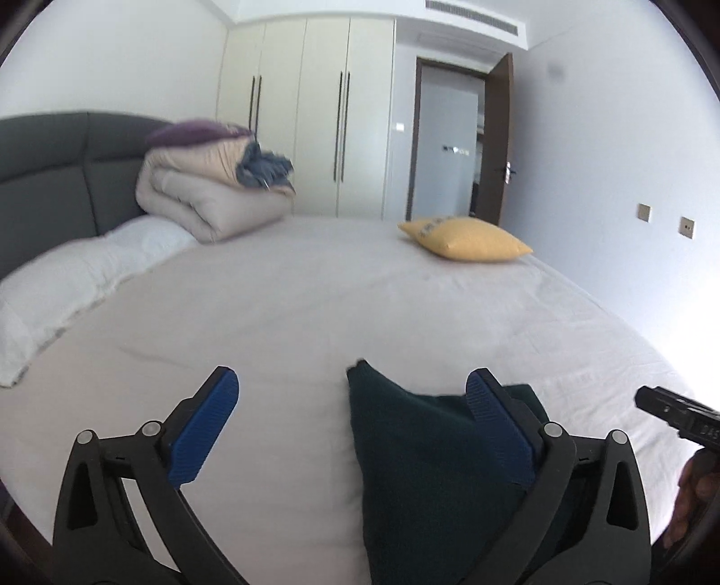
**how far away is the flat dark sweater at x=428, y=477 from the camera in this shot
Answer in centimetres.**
Around 20.7 cm.

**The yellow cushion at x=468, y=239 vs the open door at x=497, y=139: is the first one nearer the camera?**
yes

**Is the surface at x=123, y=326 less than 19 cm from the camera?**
no

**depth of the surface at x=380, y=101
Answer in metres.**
The camera is 2.015 m from the surface at x=380, y=101.

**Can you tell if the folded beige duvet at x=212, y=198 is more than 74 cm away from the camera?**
yes

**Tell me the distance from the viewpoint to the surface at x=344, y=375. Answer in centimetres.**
Its depth is about 38.7 cm.

